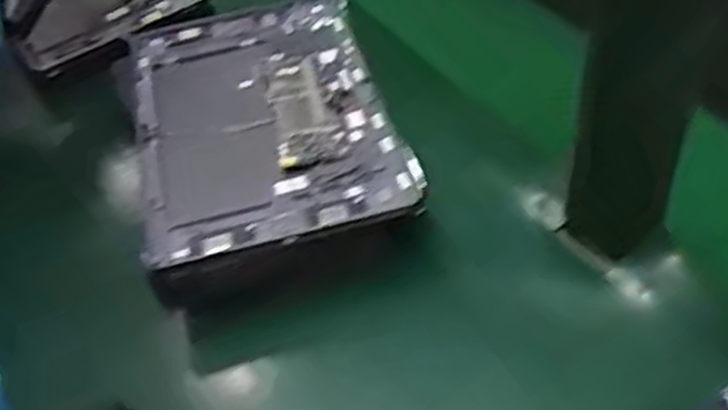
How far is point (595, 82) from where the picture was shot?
0.441 meters

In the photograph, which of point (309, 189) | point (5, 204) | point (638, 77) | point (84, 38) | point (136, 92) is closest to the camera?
point (638, 77)

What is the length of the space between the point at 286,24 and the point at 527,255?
10.32 inches

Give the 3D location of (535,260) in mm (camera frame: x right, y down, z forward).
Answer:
(108, 35, 513)

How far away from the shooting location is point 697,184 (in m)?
0.586

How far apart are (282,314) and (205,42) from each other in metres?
0.237

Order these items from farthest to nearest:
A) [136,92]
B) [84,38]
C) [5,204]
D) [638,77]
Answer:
[84,38]
[5,204]
[136,92]
[638,77]

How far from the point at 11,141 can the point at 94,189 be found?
0.268 ft

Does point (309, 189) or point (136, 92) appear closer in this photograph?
point (309, 189)

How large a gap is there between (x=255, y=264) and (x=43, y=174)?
247 mm

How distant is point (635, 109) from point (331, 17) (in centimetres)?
26.4

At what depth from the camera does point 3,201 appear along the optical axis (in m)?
0.637

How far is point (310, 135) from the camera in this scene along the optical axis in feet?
1.738

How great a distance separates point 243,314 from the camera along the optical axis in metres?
0.504

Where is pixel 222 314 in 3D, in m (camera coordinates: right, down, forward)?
(-0.089, 0.069, 0.507)

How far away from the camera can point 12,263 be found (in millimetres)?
662

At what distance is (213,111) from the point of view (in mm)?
579

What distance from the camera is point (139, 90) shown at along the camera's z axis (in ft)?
1.892

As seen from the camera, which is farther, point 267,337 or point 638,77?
point 267,337

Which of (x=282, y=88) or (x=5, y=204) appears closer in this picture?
(x=282, y=88)

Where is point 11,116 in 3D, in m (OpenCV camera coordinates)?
(-0.284, -0.071, 0.642)

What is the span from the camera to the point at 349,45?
1.973ft

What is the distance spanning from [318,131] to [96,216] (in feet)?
0.734
